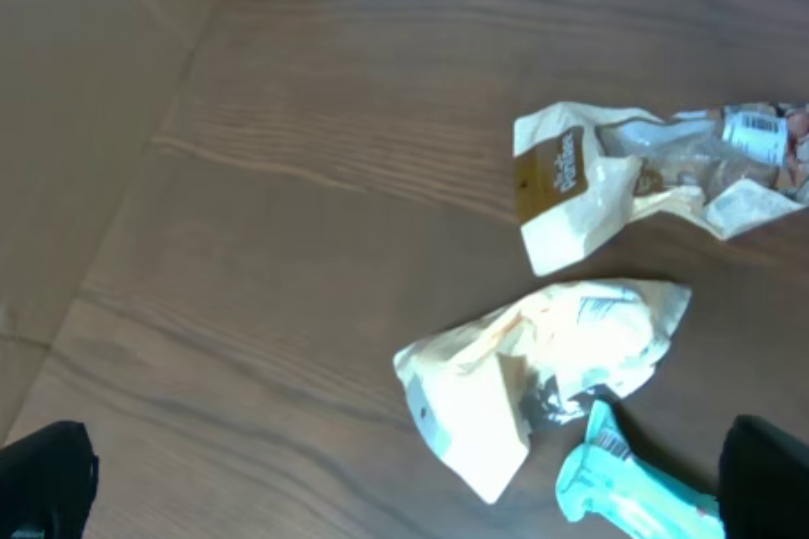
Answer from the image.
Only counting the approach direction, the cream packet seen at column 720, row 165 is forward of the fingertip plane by 0.31 metres.
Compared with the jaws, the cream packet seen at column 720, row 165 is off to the right.
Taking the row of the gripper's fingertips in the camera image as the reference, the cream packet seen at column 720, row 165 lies above it.
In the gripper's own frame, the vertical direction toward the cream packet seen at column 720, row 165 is down.
